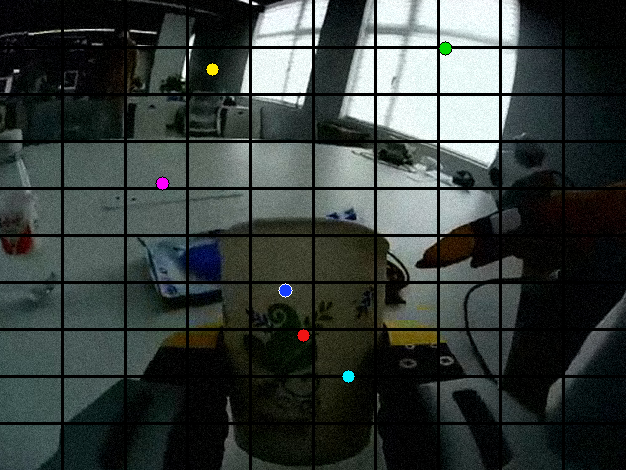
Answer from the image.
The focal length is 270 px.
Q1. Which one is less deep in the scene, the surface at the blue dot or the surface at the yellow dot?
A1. the surface at the blue dot

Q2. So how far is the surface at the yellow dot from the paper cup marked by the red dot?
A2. roughly 243.2 inches

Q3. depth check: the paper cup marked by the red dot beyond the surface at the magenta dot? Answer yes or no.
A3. no

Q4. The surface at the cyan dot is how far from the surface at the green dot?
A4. roughly 107.6 inches

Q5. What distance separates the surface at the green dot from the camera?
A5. roughly 70.4 inches

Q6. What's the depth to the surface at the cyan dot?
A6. roughly 3.1 inches

